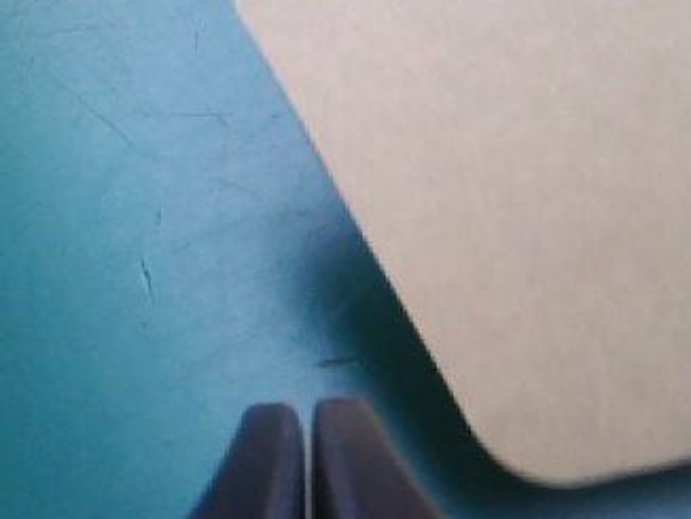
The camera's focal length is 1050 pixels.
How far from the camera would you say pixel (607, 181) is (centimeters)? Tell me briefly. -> Pixel (607, 181) sits 17.5 cm from the camera.
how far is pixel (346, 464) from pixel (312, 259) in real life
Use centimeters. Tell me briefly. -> In the real scene, pixel (312, 259) and pixel (346, 464) are separated by 15.9 cm, point to point.
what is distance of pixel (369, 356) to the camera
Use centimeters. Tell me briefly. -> The depth of pixel (369, 356) is 24.9 cm.
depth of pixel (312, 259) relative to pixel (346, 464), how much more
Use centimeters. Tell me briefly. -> The depth gap between pixel (346, 464) and the farther pixel (312, 259) is 15.8 cm.
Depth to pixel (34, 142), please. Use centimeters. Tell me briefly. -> From the viewpoint of this photo, pixel (34, 142) is 27.0 cm away.
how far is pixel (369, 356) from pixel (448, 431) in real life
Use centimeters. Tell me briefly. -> The 3D distance between pixel (448, 431) and pixel (369, 356) comes to 2.5 cm.
